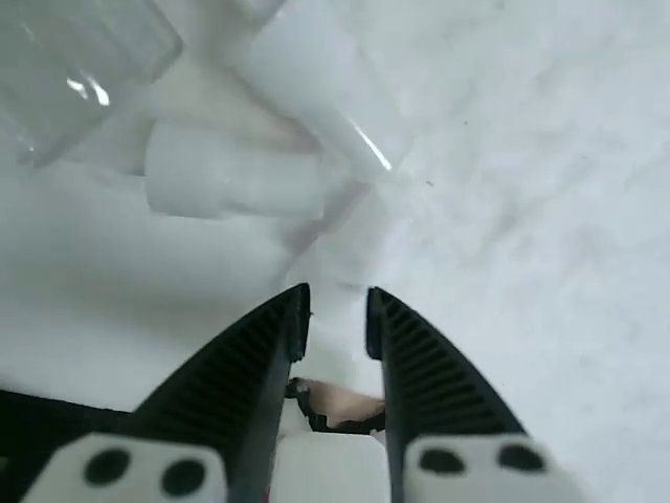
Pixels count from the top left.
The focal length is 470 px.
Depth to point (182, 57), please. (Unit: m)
0.122
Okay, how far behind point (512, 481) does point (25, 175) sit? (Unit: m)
0.077
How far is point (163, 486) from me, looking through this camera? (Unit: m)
0.070
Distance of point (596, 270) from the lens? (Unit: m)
0.152
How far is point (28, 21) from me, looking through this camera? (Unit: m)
0.122
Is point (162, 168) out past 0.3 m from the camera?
no
